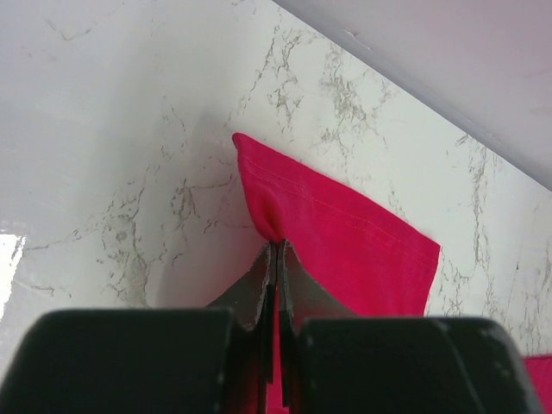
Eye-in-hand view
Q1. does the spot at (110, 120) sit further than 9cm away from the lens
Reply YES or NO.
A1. YES

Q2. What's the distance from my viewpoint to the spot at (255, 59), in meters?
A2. 0.180m

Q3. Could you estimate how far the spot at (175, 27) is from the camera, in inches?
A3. 6.3in

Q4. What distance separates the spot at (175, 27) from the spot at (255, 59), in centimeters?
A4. 4.3cm

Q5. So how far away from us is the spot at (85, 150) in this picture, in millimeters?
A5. 145mm

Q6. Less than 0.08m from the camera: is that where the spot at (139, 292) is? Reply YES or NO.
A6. NO

